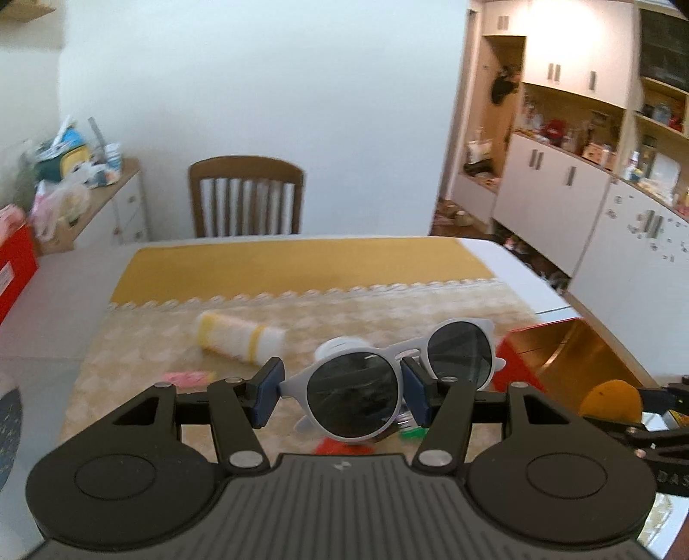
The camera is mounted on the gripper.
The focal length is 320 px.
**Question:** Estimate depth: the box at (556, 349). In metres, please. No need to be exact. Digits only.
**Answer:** 0.41

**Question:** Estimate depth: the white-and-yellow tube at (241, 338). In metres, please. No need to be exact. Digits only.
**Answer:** 0.33

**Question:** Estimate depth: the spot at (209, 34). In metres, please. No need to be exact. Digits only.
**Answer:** 0.78

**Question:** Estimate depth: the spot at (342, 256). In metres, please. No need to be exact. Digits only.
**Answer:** 0.57

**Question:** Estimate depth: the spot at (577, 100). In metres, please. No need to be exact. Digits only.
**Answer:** 1.60

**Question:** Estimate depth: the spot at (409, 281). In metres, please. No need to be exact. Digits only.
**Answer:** 0.53

